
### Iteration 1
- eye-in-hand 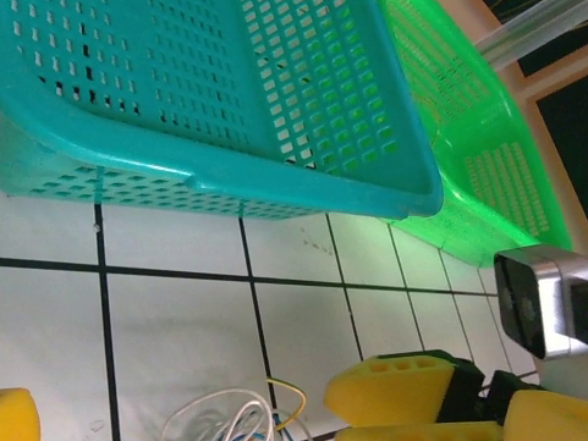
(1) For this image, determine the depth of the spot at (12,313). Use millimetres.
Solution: 186
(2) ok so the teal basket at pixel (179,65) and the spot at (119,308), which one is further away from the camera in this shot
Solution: teal basket at pixel (179,65)
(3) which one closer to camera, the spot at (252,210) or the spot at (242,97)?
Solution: spot at (252,210)

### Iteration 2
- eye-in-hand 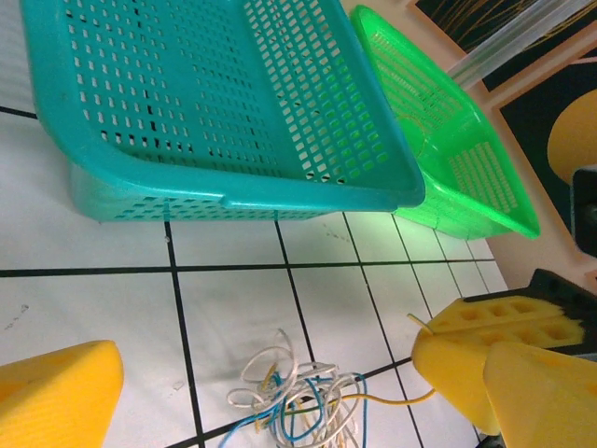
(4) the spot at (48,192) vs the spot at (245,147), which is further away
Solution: spot at (245,147)
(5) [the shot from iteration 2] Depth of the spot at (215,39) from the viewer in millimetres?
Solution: 372
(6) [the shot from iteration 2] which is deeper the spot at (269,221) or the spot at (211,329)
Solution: spot at (269,221)
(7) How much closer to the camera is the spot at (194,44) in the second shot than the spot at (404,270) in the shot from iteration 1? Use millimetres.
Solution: 112
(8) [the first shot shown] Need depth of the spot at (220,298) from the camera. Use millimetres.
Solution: 274
